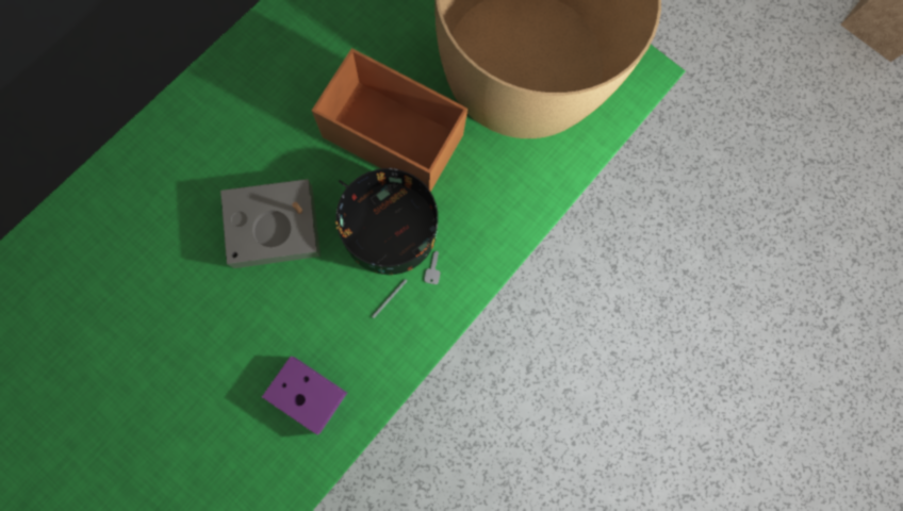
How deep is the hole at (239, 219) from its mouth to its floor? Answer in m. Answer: 0.004 m
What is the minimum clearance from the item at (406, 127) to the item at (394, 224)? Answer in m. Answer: 0.005 m
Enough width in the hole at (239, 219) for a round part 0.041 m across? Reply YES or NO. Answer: NO
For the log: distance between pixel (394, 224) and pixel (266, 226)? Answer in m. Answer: 0.159 m
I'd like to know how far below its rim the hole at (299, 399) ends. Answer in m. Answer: 0.020 m
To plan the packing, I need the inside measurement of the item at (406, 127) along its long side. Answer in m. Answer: 0.154 m
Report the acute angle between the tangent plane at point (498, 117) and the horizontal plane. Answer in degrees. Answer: 83°
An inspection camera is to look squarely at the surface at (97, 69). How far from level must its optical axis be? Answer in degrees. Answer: 0°
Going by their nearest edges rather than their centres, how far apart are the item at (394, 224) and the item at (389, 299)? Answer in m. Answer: 0.009 m
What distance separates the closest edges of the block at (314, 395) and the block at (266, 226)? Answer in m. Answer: 0.120 m
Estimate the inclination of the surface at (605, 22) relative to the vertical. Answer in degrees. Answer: 11°
